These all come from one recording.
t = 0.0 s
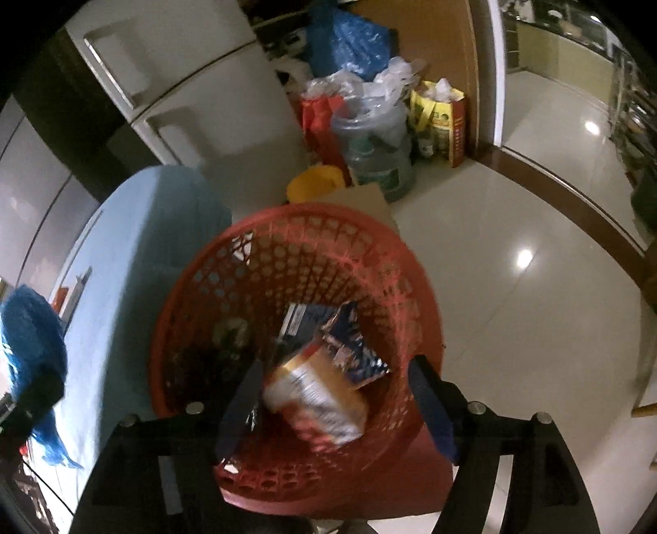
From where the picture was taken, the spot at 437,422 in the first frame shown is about 7.5cm away.
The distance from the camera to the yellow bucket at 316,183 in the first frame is 81.4cm.
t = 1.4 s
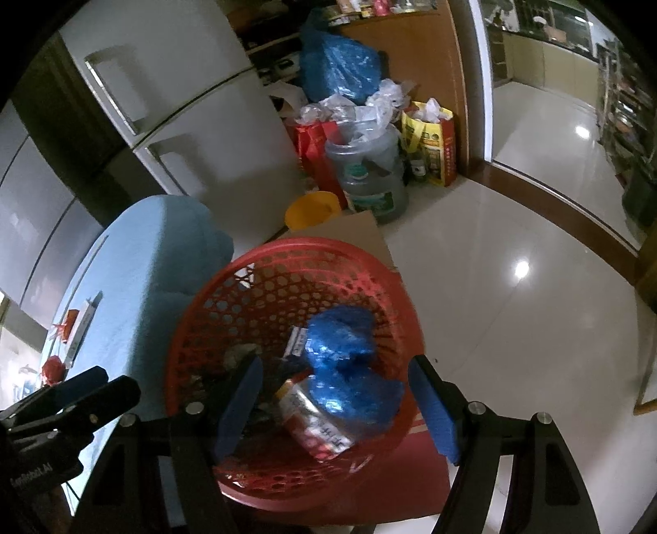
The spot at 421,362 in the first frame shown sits 10.0cm from the camera.
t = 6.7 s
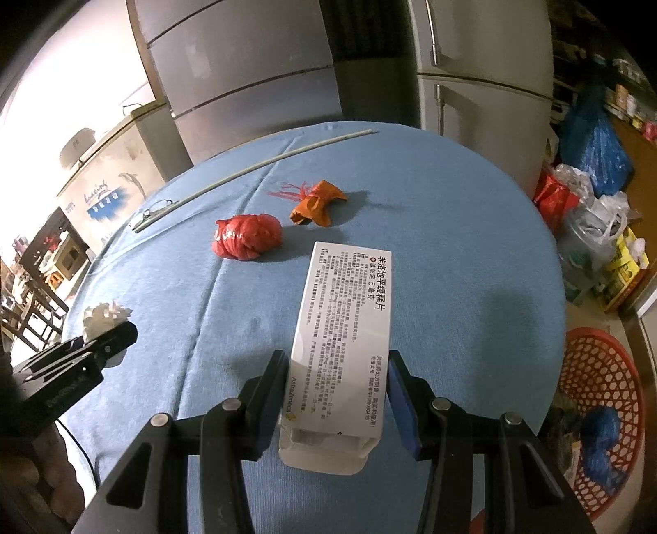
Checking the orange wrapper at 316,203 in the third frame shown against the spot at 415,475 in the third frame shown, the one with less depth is the spot at 415,475 in the third frame shown.
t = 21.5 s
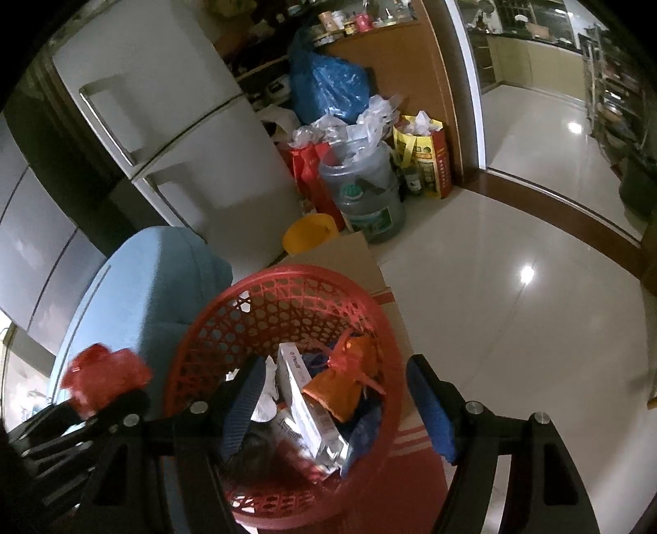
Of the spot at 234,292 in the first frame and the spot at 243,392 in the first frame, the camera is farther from the spot at 234,292 in the first frame.
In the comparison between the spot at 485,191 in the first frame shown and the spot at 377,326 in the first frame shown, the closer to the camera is the spot at 377,326 in the first frame shown.
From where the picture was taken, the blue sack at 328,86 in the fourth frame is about 85.2cm away.
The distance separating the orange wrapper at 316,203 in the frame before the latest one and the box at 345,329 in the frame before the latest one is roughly 19.8cm.
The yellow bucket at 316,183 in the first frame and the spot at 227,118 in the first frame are 40.4cm apart.
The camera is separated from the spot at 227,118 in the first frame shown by 66.2cm.
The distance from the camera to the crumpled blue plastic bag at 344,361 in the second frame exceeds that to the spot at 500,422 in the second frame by 13.7cm.
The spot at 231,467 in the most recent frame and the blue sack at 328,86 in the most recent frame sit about 125.8cm from each other.
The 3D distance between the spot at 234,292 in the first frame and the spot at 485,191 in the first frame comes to 100.3cm.
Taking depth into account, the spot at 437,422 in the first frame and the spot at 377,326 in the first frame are 19.9cm apart.
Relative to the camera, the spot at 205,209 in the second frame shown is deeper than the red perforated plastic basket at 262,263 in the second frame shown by 8.6cm.
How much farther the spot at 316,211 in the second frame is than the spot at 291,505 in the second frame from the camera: 75.2cm.
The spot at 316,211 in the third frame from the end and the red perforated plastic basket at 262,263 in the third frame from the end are 65.7cm apart.
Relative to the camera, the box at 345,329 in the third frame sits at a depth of 11.7cm.
